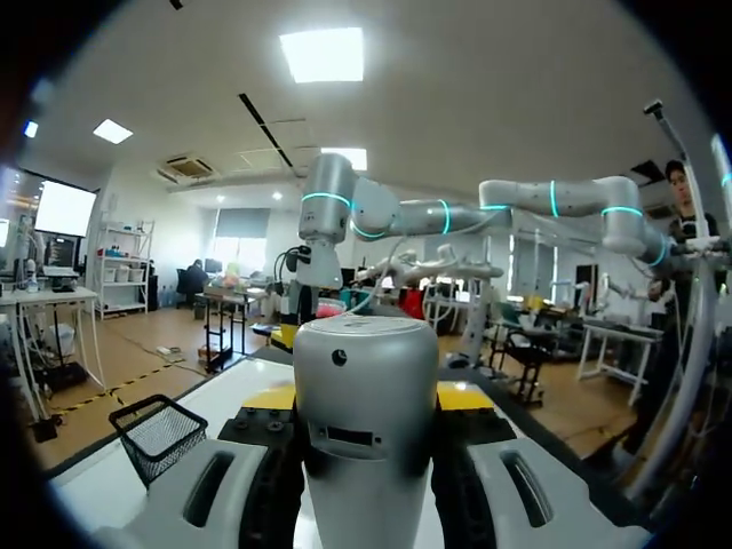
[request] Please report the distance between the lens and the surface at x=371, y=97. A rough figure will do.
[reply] About 1.7 m
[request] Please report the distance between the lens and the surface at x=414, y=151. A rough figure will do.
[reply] About 2.7 m
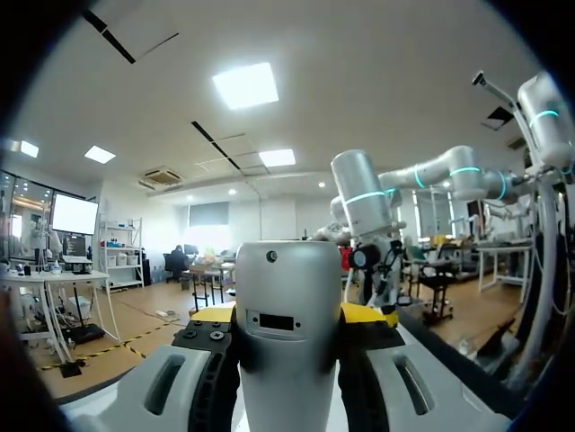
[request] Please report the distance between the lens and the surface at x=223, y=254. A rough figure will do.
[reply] About 4.9 m
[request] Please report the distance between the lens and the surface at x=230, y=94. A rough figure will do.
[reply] About 1.6 m
